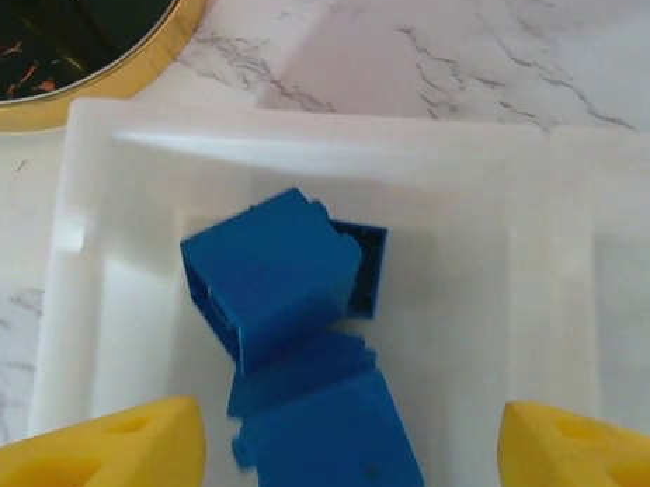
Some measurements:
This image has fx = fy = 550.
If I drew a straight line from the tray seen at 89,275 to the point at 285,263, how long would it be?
4.9 cm

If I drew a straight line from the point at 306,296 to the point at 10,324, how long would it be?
12.7 cm

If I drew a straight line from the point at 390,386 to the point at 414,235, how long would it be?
5.7 cm

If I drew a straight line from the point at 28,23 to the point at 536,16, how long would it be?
20.1 cm

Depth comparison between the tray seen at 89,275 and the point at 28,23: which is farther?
the point at 28,23

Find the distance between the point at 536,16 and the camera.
23.2 cm

